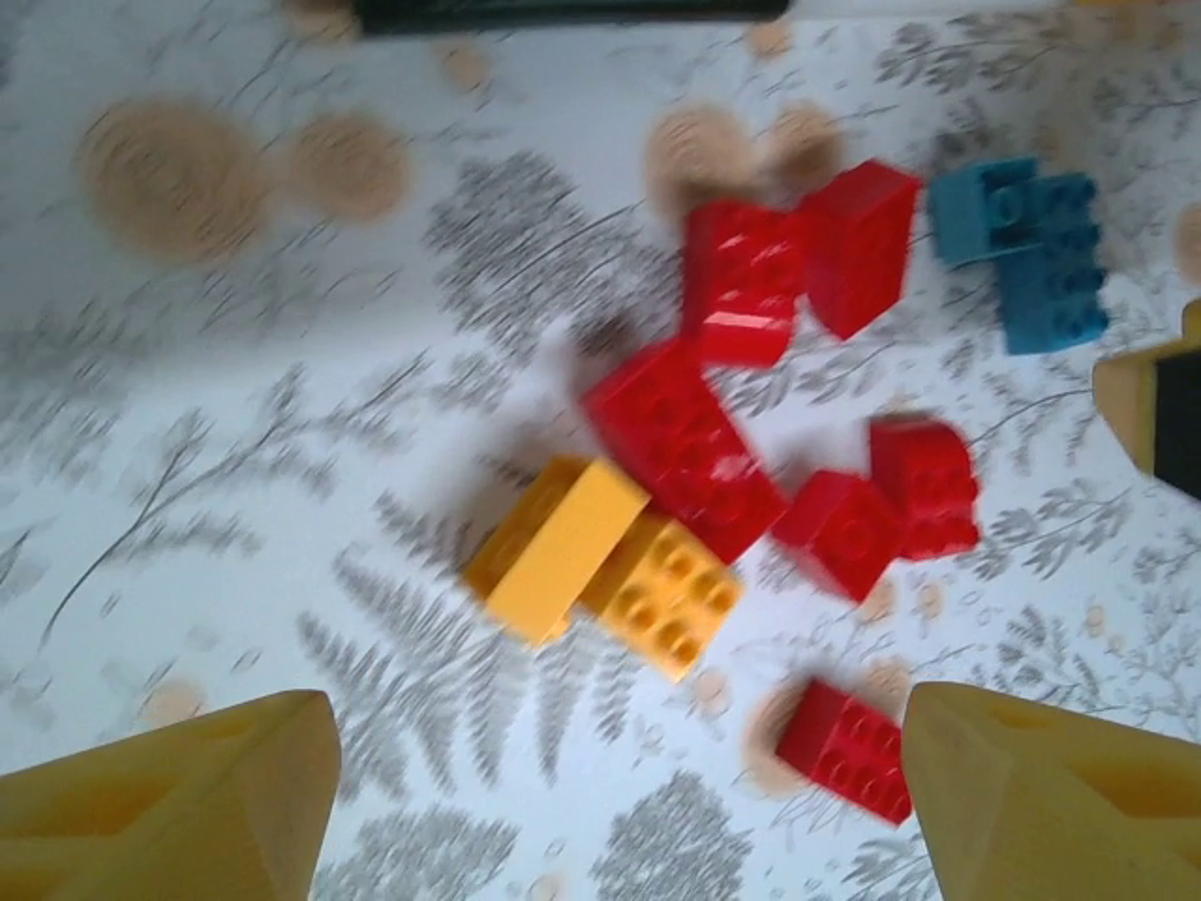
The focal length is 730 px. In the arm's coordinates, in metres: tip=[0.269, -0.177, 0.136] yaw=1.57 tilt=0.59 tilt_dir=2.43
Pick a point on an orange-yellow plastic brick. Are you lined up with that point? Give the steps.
Orange-yellow plastic brick: at (539, 558)
Going straight down, the gripper lands at: (444, 568)
Gap right in the image ≈ 0.018 m
Gap up in the image ≈ 0.006 m
Image right, in the arm's axes = (cos(yaw), sin(yaw)) = (cos(1.57), sin(1.57)) = (0.001, 1.000)
Image up, in the arm's axes = (-sin(yaw), cos(yaw)) = (-1.000, 0.001)
Move = gap right · image right + gap up · image up = 0.018 · (0.001, 1.000) + 0.006 · (-1.000, 0.001) = (-0.006, 0.018) m
Target = tip + move = (0.269, -0.177) + (-0.006, 0.018) = (0.263, -0.159) m
Length of the move = √((-0.006)² + 0.018²) = 0.019 m
Lined up (within 0.02 m)? 0.019 < 0.02, so yes
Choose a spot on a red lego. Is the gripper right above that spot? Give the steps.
Red lego: at (661, 421)
Going straight down, the gripper lands at: (444, 568)
Gap right in the image ≈ 0.058 m
Gap up in the image ≈ 0.040 m
Image right, in the arm's axes = (cos(yaw), sin(yaw)) = (cos(1.57), sin(1.57)) = (0.001, 1.000)
Image up, in the arm's axes = (-sin(yaw), cos(yaw)) = (-1.000, 0.001)
Move = gap right · image right + gap up · image up = 0.058 · (0.001, 1.000) + 0.040 · (-1.000, 0.001) = (-0.040, 0.058) m
Target = tip + move = (0.269, -0.177) + (-0.040, 0.058) = (0.229, -0.119) m
Length of the move = √((-0.040)² + 0.058²) = 0.070 m
Lined up (within 0.02 m)? 0.070 ≥ 0.02, so no
